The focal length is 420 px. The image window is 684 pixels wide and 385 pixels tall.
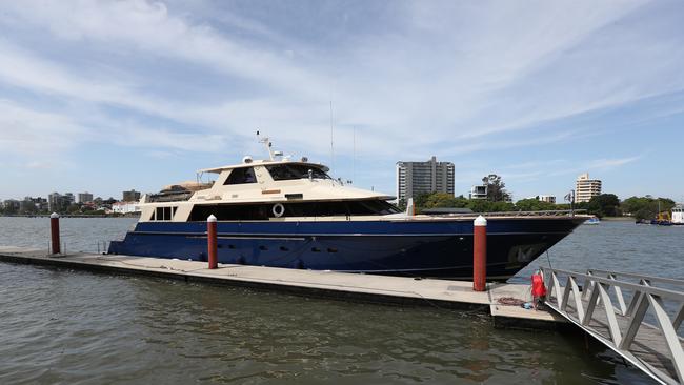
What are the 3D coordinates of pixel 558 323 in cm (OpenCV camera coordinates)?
(407, 246, 796)

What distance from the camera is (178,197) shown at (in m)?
16.8

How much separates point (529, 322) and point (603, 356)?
133 centimetres

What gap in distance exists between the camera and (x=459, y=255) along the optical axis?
37.7ft

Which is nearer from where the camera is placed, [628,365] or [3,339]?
[628,365]

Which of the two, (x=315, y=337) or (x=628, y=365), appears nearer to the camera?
(x=628, y=365)

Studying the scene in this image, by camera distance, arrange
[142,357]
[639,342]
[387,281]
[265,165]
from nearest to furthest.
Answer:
[639,342], [142,357], [387,281], [265,165]

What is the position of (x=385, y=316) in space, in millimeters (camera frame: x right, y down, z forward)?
(971, 2750, 9406)

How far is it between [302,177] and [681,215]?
90979 millimetres

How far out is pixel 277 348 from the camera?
7691mm

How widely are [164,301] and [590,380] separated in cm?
976

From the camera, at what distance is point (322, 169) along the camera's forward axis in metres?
15.5

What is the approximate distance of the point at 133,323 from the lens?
9.34 metres

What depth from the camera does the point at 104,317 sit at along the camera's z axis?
32.6ft

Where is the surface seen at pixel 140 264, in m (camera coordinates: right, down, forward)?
(-7.29, 2.61, 15.30)

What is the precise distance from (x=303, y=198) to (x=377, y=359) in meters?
7.10

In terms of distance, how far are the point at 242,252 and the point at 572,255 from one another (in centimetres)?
2099

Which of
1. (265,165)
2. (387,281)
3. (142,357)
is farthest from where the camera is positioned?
(265,165)

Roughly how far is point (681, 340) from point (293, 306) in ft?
24.6

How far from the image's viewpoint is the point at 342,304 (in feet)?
34.1

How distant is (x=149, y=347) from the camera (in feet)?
25.6

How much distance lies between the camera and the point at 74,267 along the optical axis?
16.5 meters
